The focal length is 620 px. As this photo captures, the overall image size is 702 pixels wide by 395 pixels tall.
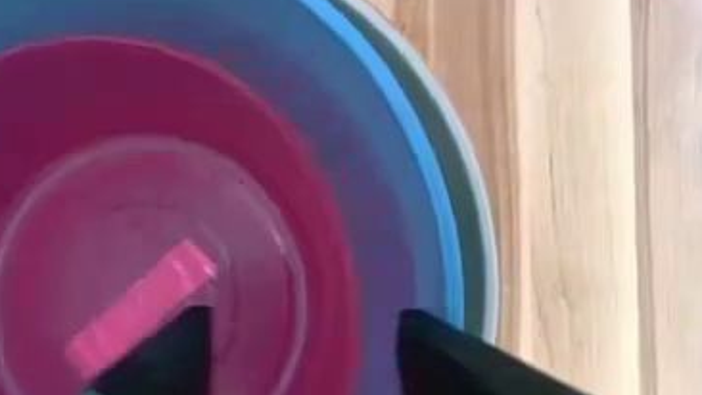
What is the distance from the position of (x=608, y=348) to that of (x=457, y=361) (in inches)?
8.23

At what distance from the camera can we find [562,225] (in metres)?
0.273

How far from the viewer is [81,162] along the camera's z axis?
157 millimetres

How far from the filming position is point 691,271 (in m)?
0.279

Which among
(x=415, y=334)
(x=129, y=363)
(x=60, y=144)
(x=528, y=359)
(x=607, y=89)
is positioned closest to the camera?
(x=129, y=363)

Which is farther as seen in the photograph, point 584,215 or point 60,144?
point 584,215

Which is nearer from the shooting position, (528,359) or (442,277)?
(442,277)

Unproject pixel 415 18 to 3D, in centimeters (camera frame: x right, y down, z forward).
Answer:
(2.6, -7.6, 27.5)

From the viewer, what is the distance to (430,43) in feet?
0.902

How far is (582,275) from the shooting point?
27.2 centimetres

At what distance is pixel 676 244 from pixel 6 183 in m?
0.259

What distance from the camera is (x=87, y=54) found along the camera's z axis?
0.138 metres

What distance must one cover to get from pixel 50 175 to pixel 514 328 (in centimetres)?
19.1

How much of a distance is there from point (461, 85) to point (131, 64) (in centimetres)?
16.6

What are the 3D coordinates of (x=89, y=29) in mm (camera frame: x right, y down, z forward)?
(-58, -38, 133)

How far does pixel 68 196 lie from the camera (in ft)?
0.521

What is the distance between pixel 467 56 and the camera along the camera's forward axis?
0.908ft

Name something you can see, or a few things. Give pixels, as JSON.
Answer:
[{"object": "magenta bowl", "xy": [116, 261]}]
